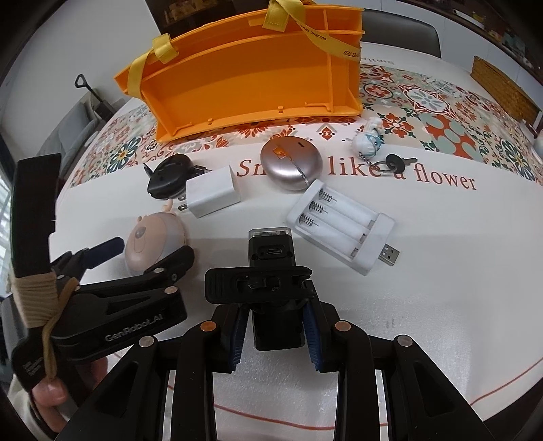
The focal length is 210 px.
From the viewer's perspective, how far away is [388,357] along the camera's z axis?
2.38 inches

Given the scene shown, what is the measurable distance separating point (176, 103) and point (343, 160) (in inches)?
8.66

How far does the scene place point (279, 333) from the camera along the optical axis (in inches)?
3.91

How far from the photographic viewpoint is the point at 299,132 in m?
0.22

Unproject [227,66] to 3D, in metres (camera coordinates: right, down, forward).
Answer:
(-0.051, -0.182, 0.170)

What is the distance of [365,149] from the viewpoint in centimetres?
17.2

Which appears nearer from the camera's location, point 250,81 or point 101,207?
point 250,81

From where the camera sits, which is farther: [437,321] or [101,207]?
[101,207]

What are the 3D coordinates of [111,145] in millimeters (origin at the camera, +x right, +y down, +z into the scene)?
(-401, -217, 361)

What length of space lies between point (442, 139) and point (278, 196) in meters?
0.23

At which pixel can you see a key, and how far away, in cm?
[368, 141], 16.8 cm

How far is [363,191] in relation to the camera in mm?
174

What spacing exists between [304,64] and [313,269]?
0.20 metres

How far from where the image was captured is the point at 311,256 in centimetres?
15.8

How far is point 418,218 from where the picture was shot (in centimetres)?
15.2

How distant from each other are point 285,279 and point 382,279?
3.49 inches

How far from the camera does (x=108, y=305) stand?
8.0cm

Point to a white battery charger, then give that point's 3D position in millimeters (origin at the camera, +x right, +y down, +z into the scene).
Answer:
[339,224], at (51, -7, 158)

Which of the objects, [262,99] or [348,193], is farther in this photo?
[262,99]
